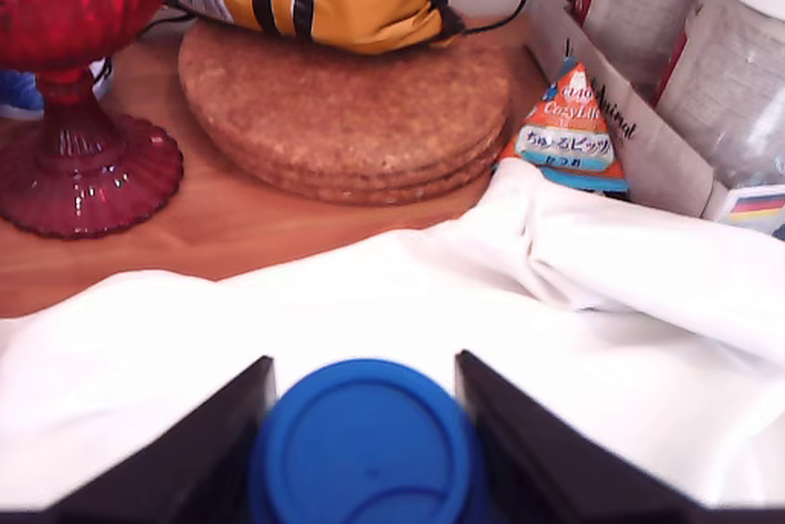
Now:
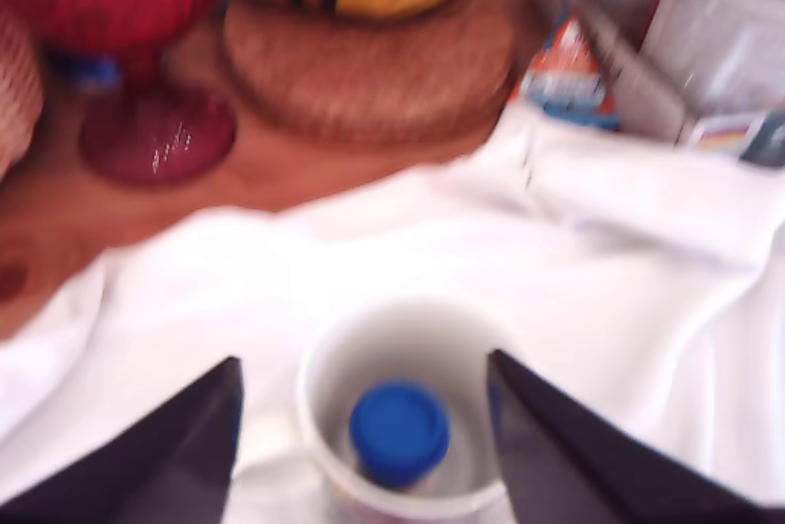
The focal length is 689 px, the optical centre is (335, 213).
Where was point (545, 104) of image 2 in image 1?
[545, 165]
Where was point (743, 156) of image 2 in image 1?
[776, 235]
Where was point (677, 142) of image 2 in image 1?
[703, 215]
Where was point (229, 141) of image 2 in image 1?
[172, 189]
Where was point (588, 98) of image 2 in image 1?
[594, 161]
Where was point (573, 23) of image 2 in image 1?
[578, 73]
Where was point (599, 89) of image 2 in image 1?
[606, 151]
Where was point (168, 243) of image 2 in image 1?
[75, 311]
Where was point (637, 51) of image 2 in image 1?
[653, 107]
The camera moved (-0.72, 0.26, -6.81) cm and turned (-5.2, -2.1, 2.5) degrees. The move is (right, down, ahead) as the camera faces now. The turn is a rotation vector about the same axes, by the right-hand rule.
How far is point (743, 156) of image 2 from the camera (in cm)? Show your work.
In image 1: (776, 235)
Lens distortion: small
Corrected for the turn = (776, 235) rotated by (5.2, 2.1, -2.5) degrees = (813, 152)
Parallax in x = 813 - 743 = 70 px
Pixels from centre = 813 - 335 = 478 px
Depth = (focal length · move right - pixels from centre · move ahead) / parallax = (689 · (-0.72) - 478 · (-6.81)) / 70 = (-496.08 - (-3255.18)) / 70 = 2759.1 / 70 = 39.4 cm
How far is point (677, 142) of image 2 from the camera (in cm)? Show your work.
In image 1: (703, 215)
Lens distortion: small
Corrected for the turn = (703, 215) rotated by (5.2, 2.1, -2.5) degrees = (736, 135)
Parallax in x = 736 - 677 = 59 px
Pixels from centre = 736 - 335 = 401 px
Depth = (focal length · move right - pixels from centre · move ahead) / parallax = (689 · (-0.72) - 401 · (-6.81)) / 59 = (-496.08 - (-2730.81)) / 59 = 2234.73 / 59 = 37.9 cm
